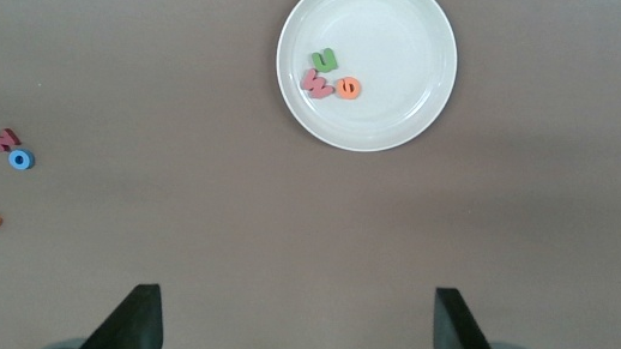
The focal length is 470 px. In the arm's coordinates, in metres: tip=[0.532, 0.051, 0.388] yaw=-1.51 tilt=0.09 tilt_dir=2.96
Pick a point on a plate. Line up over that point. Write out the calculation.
Plate: pixel (390, 36)
Going straight down, the gripper lands at: (327, 112)
Gap right in the picture ≈ 0.071 m
Gap up in the picture ≈ 0.086 m
Picture right, in the arm's axes = (cos(yaw), sin(yaw)) = (cos(-1.51), sin(-1.51)) = (0.061, -0.998)
Picture up, in the arm's axes = (-sin(yaw), cos(yaw)) = (0.998, 0.061)
Move = gap right × picture right + gap up × picture up = 0.071 × (0.061, -0.998) + 0.086 × (0.998, 0.061) = (0.090, -0.066) m
New position = tip + move = (0.532, 0.051) + (0.090, -0.066) = (0.622, -0.015) m
Distance to move = √(0.090² + (-0.066)²) = 0.112 m
Lined up to begin with (within 0.02 m)? 0.112 ≥ 0.02, so no
